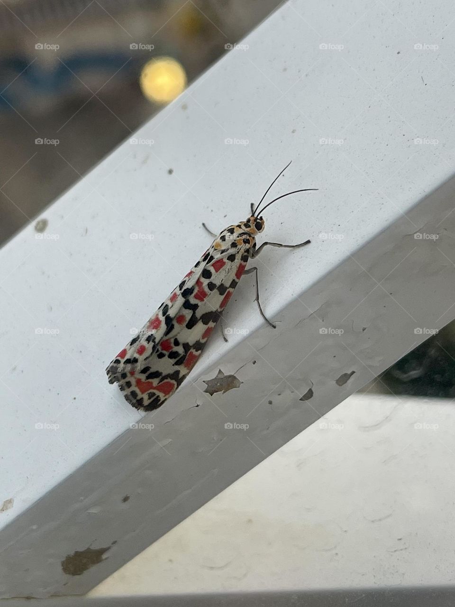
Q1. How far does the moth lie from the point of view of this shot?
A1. Maybe 53 mm.

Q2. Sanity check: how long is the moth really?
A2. About 25 mm.

